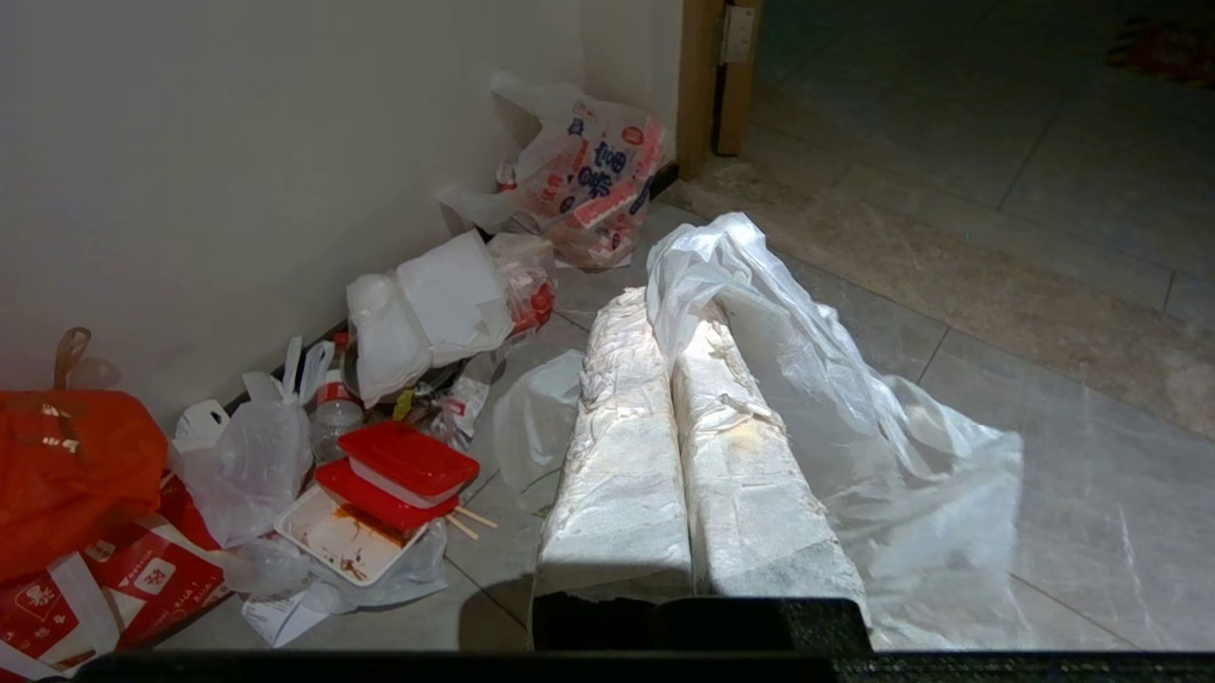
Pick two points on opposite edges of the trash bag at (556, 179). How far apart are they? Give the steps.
Physical span ≈ 24.2 cm
Opposite edges: (536, 231), (589, 97)
Apparent span = sqrt((589 - 536)^2 + (231 - 97)^2) = 144 px
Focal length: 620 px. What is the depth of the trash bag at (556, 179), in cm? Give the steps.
Depth = focal length * physical span / apparent span = 620 * 24.2 / 144 = 104.2 cm
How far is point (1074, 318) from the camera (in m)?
1.008
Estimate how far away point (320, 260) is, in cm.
89.9
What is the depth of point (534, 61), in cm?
105.4
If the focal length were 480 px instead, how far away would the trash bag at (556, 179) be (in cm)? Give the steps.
Depth = focal length * physical span / apparent span = 480 * 24.2 / 144 = 80.7 cm
